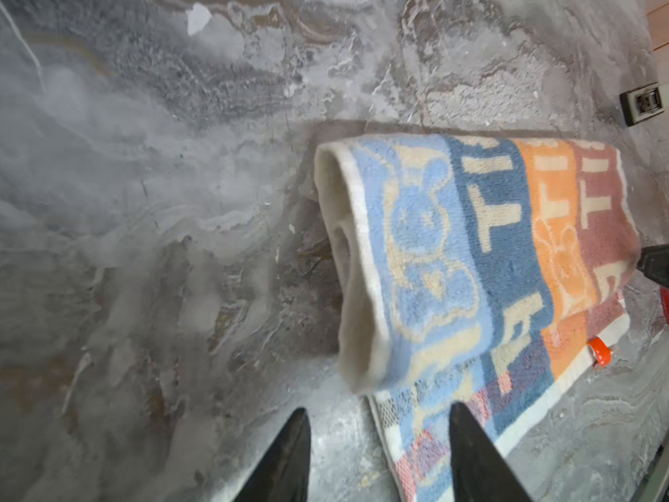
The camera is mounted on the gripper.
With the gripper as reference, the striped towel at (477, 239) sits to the right.
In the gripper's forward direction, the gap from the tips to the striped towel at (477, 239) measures three inches.
